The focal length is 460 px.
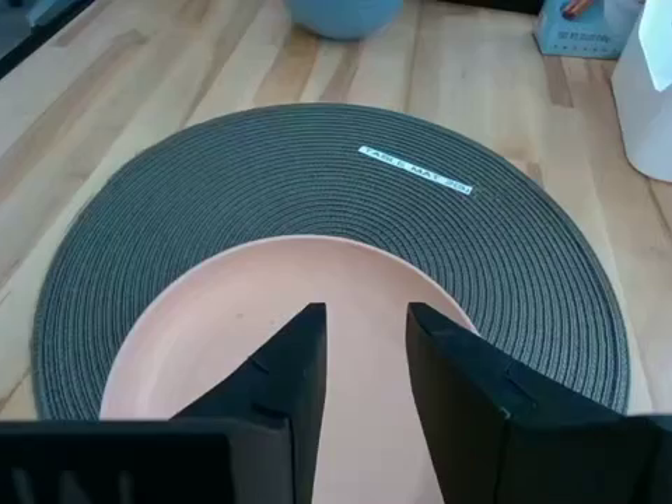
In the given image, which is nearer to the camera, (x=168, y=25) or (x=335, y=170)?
(x=335, y=170)

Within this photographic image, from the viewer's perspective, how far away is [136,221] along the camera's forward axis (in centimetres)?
31.9

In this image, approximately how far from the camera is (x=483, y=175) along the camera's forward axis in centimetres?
37.4

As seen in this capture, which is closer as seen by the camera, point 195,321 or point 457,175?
point 195,321

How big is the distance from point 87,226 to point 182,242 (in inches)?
2.73

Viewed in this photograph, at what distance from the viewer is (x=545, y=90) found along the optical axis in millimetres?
467

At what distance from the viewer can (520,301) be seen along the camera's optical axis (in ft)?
0.974

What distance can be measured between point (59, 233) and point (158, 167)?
0.284 feet

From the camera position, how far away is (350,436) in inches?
9.17

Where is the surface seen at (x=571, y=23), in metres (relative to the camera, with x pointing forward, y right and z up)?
(0.502, 0.263, 0.255)

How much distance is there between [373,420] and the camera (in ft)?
0.782

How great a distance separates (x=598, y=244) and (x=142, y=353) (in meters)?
0.317

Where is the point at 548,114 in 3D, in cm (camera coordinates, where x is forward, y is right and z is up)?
(43.9, 20.6, 13.4)

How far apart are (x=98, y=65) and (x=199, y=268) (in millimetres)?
304

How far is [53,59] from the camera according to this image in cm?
44.5

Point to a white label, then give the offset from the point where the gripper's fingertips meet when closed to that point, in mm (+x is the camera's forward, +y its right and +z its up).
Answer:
[416,168], offset (264, 55, 87)

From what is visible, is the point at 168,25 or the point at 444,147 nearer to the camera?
the point at 444,147

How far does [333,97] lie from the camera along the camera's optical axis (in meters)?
0.432
